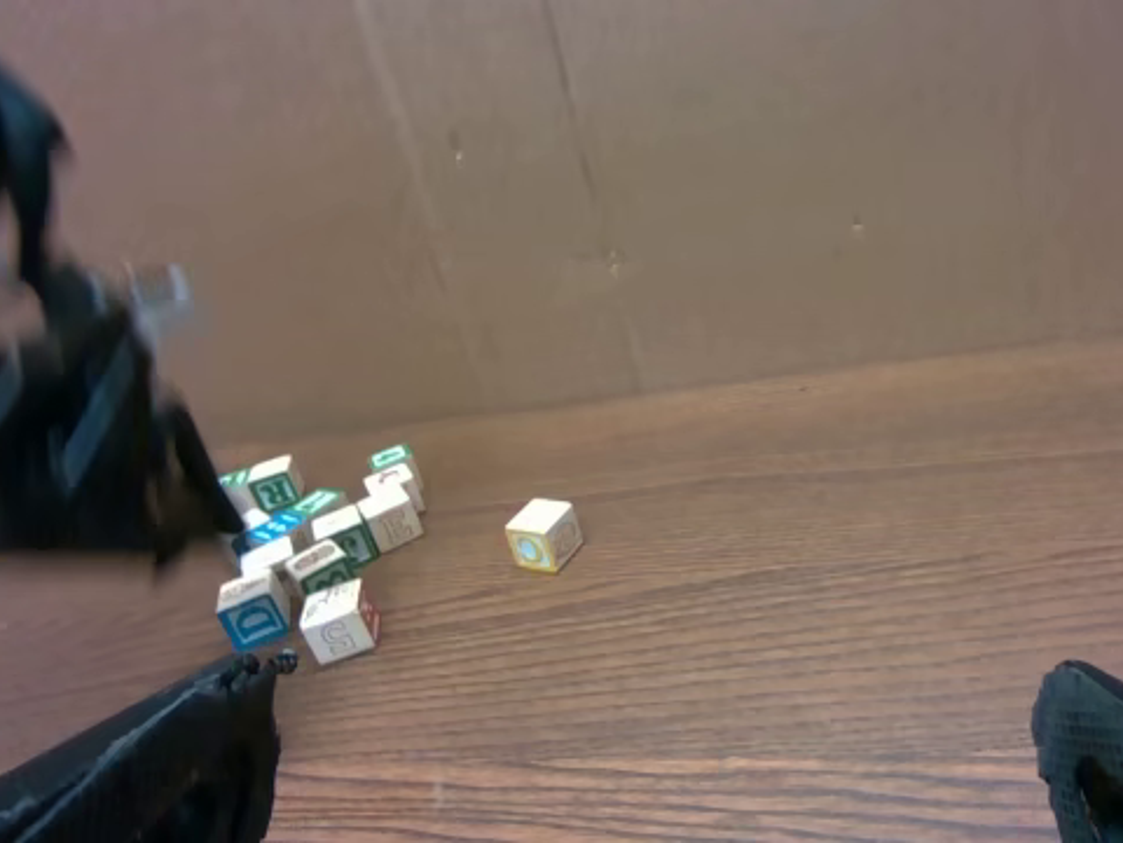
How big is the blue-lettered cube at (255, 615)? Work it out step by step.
Physical span ≈ 4.2 cm
Edge pixels: (242, 576), (265, 645)
Apparent span = sqrt((265 - 242)^2 + (645 - 576)^2) = 73 px
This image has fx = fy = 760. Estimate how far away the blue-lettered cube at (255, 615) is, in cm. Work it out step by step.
Distance = focal length * physical span / apparent span = 760 * 4.2 / 73 = 43.7 cm
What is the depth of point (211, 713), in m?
0.077
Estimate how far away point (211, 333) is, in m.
0.705
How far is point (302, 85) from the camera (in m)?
0.581
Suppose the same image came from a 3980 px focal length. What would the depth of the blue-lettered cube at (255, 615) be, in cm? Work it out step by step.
Distance = focal length * physical span / apparent span = 3980 * 4.2 / 73 = 229.0 cm
